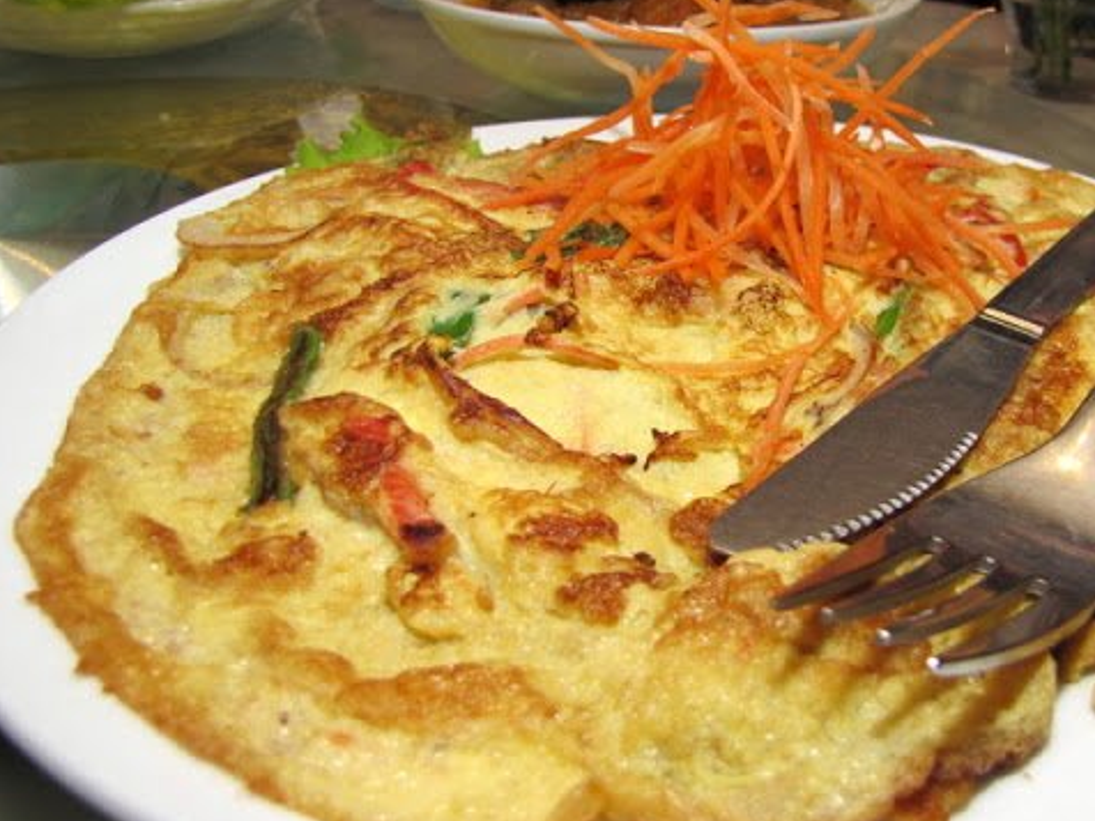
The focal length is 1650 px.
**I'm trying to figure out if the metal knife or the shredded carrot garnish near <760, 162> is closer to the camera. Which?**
The metal knife.

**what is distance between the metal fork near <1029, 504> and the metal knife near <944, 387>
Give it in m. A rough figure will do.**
0.05 metres.

